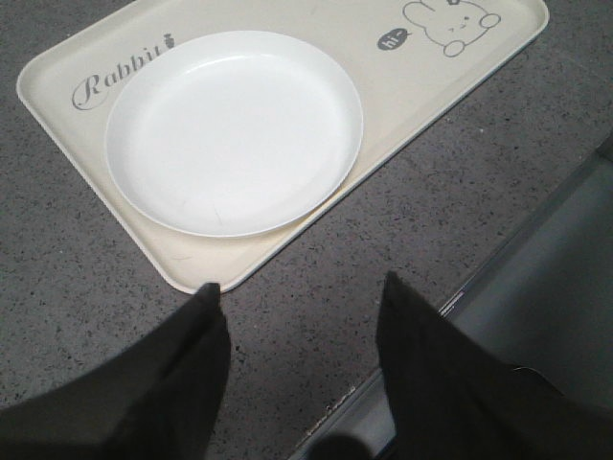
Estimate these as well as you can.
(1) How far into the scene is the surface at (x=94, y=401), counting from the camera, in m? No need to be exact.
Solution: approx. 0.07 m
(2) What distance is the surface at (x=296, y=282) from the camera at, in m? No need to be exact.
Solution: approx. 0.30 m
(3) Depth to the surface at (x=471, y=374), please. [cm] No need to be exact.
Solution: approx. 8 cm
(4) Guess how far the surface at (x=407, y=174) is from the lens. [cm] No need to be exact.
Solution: approx. 33 cm
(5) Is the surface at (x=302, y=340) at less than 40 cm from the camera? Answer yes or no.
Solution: yes
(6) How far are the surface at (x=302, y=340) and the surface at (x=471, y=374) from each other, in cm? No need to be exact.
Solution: approx. 21 cm
